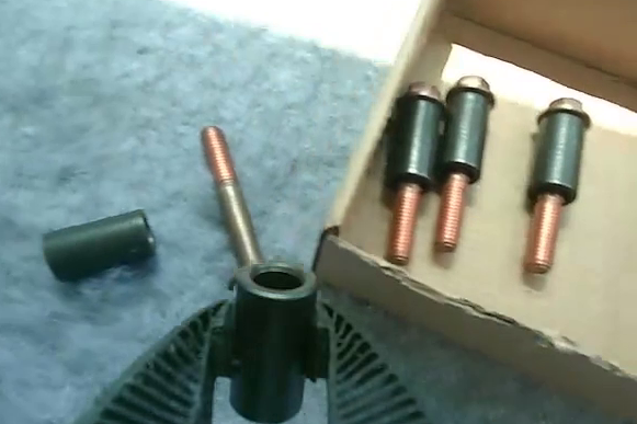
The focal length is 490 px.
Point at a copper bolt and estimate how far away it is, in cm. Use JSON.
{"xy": [547, 206], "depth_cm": 19.4}
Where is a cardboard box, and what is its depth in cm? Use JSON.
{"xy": [553, 16], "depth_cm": 22.2}
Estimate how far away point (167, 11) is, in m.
0.23
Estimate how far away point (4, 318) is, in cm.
17.2
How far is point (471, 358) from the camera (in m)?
0.18
